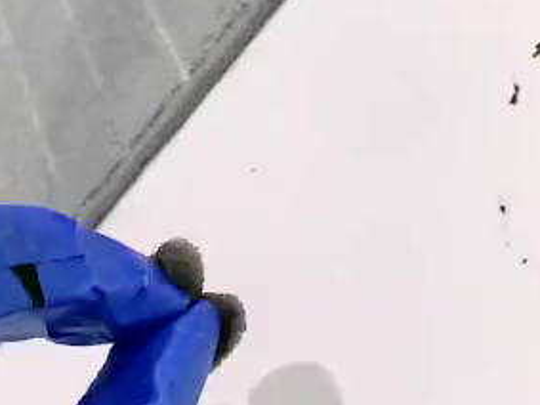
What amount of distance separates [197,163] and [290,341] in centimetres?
5.8

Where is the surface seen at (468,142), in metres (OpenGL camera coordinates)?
(0.037, 0.011, -0.159)

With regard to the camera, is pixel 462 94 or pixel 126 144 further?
pixel 126 144

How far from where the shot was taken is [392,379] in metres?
0.155

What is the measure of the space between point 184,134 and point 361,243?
0.221ft

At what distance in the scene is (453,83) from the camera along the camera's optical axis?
166 millimetres

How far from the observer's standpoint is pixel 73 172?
0.813 ft

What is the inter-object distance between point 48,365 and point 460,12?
0.444ft

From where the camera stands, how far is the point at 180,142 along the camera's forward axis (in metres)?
0.219

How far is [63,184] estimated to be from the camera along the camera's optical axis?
249 mm

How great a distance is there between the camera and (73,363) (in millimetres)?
218

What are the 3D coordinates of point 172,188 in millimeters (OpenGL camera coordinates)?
(-24, 4, -216)

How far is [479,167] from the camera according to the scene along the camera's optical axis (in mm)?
156

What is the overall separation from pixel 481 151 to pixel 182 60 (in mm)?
97

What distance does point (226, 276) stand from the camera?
0.192m

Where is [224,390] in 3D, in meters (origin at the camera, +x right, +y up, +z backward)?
(-0.010, -0.040, -0.181)

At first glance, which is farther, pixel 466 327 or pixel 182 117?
pixel 182 117

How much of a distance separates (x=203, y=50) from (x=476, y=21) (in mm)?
78

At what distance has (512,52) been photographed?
15.9 cm

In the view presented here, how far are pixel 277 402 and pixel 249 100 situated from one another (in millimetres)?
74

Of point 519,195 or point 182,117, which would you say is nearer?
point 519,195
